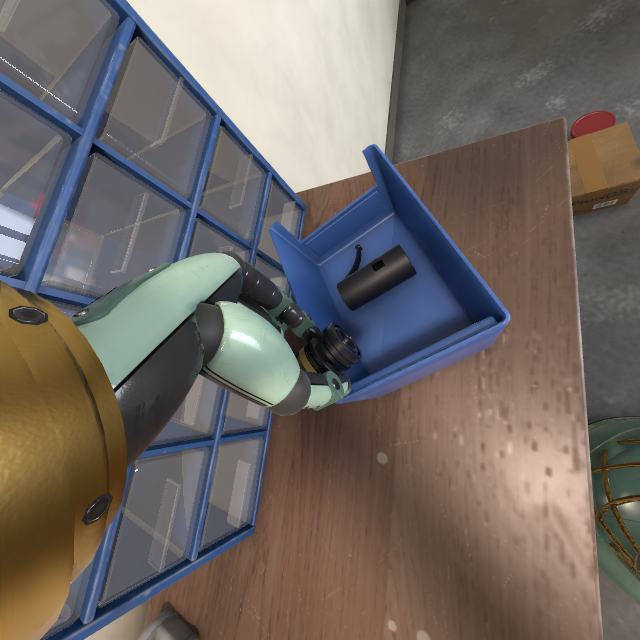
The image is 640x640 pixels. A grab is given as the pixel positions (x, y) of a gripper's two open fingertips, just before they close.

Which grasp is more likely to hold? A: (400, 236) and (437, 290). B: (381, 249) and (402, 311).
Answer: B

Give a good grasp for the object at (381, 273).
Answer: [[364, 258], [399, 314]]

